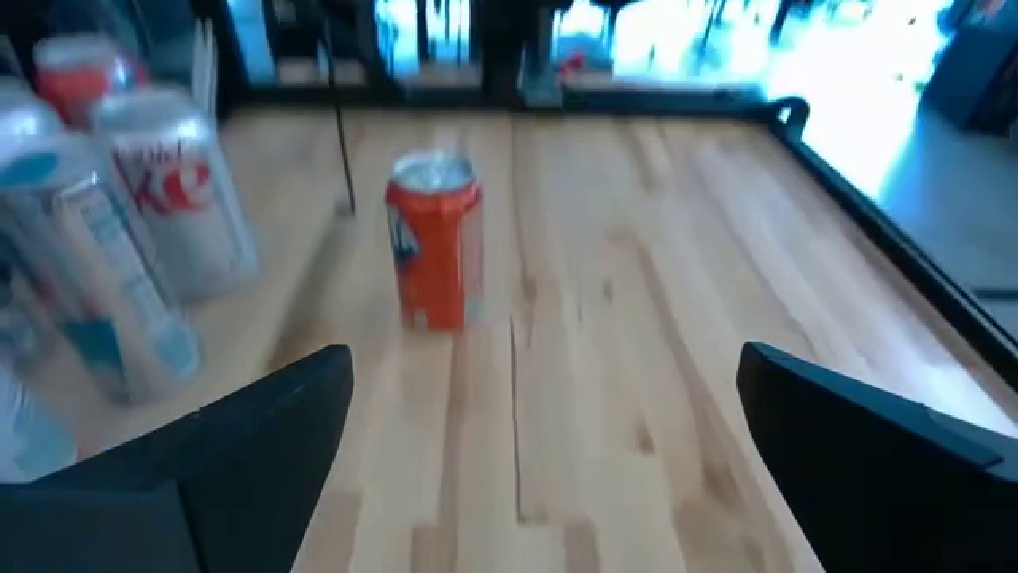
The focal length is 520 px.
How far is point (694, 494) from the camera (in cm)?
33.5
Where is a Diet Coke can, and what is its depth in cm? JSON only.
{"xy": [150, 124], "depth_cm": 36.9}
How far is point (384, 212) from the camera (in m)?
0.610
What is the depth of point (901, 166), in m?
3.032
